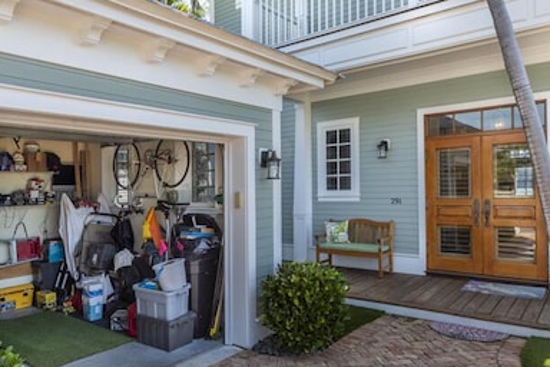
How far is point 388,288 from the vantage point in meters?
6.43

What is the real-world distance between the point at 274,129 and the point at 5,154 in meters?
4.13

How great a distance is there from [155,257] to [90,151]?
2.84 meters

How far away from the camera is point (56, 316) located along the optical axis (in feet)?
18.7

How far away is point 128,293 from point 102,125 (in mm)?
3347

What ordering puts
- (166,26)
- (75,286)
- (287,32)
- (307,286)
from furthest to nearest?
(287,32)
(75,286)
(307,286)
(166,26)

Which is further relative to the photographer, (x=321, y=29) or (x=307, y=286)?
(x=321, y=29)

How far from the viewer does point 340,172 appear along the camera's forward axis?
822 centimetres

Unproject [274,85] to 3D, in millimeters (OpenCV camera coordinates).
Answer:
(-28, -1095, 5132)

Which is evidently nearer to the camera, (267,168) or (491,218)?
(267,168)

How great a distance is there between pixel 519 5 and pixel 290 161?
13.9 ft

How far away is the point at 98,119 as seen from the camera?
337 centimetres

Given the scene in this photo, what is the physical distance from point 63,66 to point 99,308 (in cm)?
370

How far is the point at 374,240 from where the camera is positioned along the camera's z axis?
7647 millimetres

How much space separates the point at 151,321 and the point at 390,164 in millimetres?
4837

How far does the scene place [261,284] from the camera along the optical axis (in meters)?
4.69

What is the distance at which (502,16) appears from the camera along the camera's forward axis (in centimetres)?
390

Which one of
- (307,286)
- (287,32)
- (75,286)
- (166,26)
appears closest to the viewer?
(166,26)

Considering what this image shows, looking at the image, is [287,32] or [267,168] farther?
[287,32]

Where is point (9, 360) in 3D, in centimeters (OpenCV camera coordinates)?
(-129, 86, 196)

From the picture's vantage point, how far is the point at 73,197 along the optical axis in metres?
7.32

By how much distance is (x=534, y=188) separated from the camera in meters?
6.56

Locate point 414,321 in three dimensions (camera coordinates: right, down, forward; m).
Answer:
(1.71, 1.72, 5.46)
